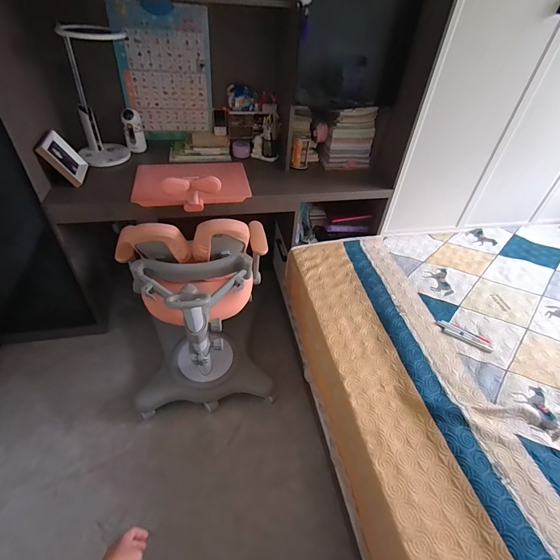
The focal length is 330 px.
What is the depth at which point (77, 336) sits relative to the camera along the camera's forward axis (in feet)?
5.326

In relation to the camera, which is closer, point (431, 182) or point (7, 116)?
point (7, 116)

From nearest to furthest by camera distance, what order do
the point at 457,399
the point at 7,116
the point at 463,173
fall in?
the point at 457,399 → the point at 7,116 → the point at 463,173

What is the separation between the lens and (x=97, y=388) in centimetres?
143.2

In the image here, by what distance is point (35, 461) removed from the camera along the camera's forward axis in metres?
1.228

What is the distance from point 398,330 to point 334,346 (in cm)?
24.8

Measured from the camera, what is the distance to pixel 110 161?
1.436m

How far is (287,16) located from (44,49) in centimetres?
88.8

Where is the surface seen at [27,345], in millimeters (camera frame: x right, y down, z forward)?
(-1179, 305, 1555)

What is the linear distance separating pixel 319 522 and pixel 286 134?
60.12 inches

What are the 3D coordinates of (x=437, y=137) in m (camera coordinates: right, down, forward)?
(0.620, -0.560, 1.315)

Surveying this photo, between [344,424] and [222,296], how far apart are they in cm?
58.5

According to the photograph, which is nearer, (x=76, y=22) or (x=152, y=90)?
(x=76, y=22)

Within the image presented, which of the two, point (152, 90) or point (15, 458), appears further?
point (152, 90)

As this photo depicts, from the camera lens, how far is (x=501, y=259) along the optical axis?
5.117 feet

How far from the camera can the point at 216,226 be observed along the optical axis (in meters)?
1.050

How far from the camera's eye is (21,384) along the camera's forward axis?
56.29 inches

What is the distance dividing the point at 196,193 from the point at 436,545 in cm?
125.0

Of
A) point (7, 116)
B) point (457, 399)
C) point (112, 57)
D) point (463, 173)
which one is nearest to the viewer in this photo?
point (457, 399)

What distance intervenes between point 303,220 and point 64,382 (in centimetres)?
129.5

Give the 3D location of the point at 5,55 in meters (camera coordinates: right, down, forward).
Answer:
(-0.885, -0.725, 1.075)

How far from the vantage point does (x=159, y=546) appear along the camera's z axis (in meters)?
1.081

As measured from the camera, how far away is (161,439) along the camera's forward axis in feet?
4.342
